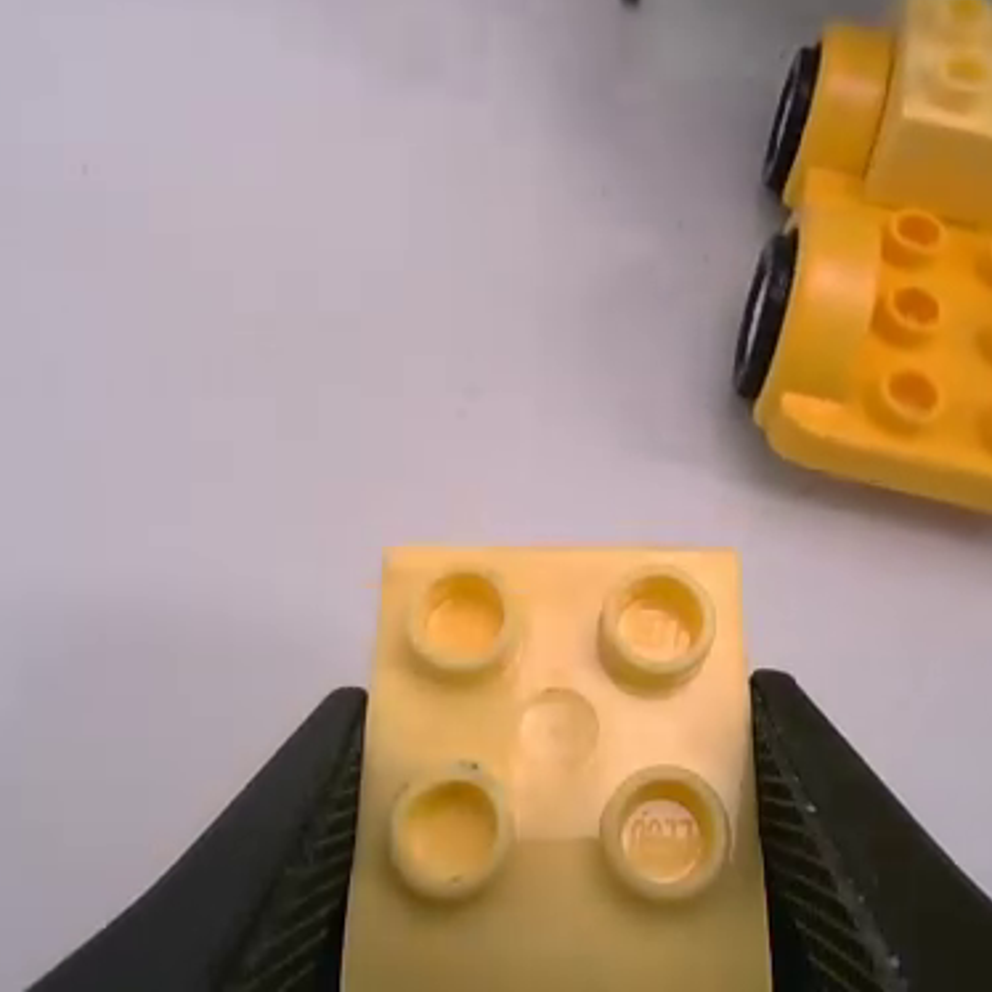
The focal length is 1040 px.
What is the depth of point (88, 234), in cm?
17.9
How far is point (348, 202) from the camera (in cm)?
18.9
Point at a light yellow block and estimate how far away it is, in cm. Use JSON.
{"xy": [558, 791], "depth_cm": 8.0}
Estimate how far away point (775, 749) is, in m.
0.077
